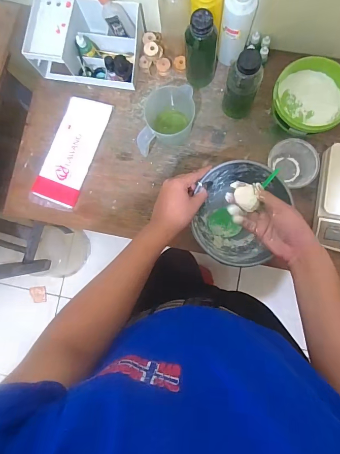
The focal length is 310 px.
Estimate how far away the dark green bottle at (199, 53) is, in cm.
63.4
